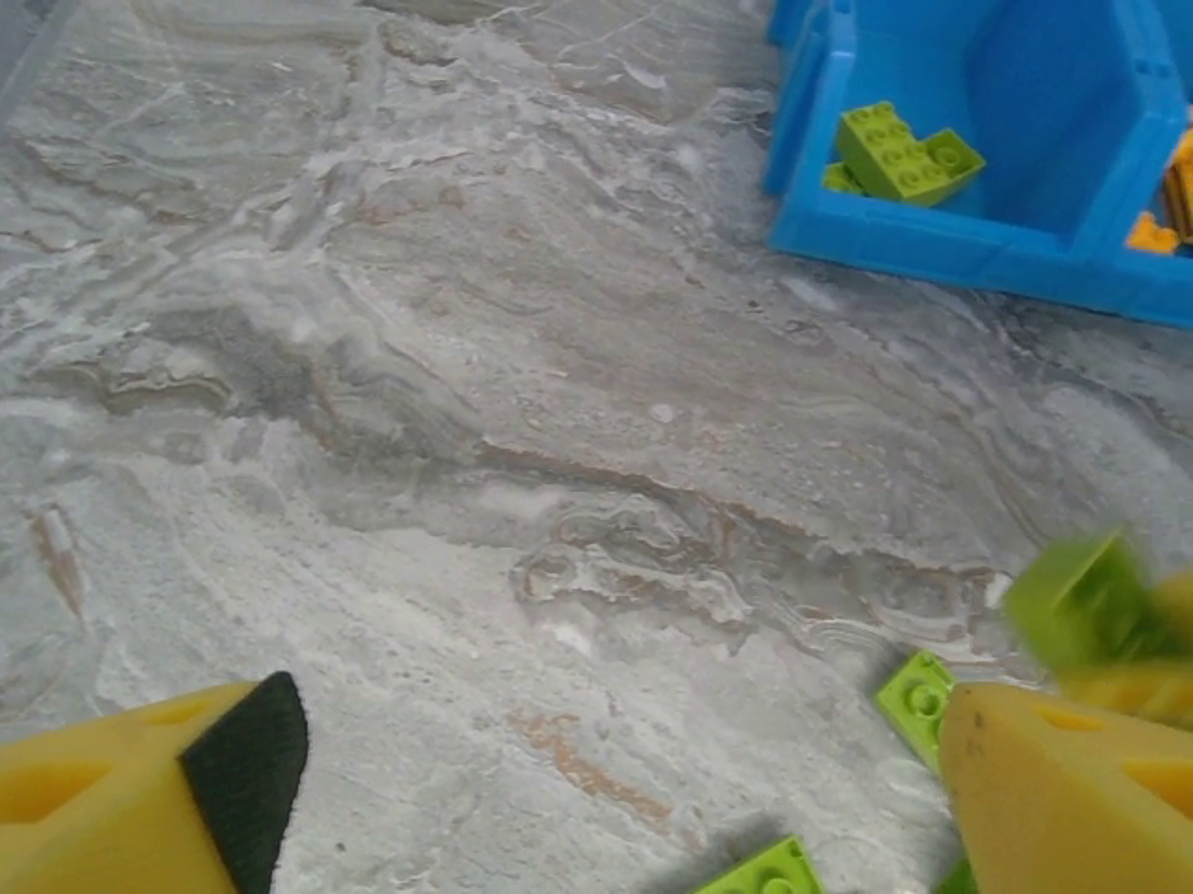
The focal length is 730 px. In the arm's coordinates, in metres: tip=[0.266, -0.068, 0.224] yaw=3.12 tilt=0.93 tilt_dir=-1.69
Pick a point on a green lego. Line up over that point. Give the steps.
Green lego: at (914, 699)
Going straight down, the gripper lands at: (540, 790)
Error right in the picture ≈ 0.150 m
Error up in the picture ≈ 0.034 m
Picture right, in the arm's axes = (cos(yaw), sin(yaw)) = (cos(3.12), sin(3.12)) = (-1.000, 0.022)
Picture up, in the arm's axes = (-sin(yaw), cos(yaw)) = (-0.022, -1.000)
Move = error right × picture right + error up × picture up = 0.150 × (-1.000, 0.022) + 0.034 × (-0.022, -1.000) = (-0.151, -0.031) m
New position = tip + move = (0.266, -0.068) + (-0.151, -0.031) = (0.115, -0.099) m
Length of the move = √((-0.151)² + (-0.031)²) = 0.154 m
Lined up already (within 0.02 m)? 0.154 ≥ 0.02, so no
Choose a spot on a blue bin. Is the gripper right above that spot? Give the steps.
Blue bin: at (1063, 88)
Going straight down, the gripper lands at: (540, 790)
Error right in the picture ≈ 0.254 m
Error up in the picture ≈ 0.333 m
Picture right, in the arm's axes = (cos(yaw), sin(yaw)) = (cos(3.12), sin(3.12)) = (-1.000, 0.022)
Picture up, in the arm's axes = (-sin(yaw), cos(yaw)) = (-0.022, -1.000)
Move = error right × picture right + error up × picture up = 0.254 × (-1.000, 0.022) + 0.333 × (-0.022, -1.000) = (-0.261, -0.327) m
New position = tip + move = (0.266, -0.068) + (-0.261, -0.327) = (0.005, -0.395) m
Length of the move = √((-0.261)² + (-0.327)²) = 0.418 m
Lined up (within 0.02 m)? 0.418 ≥ 0.02, so no
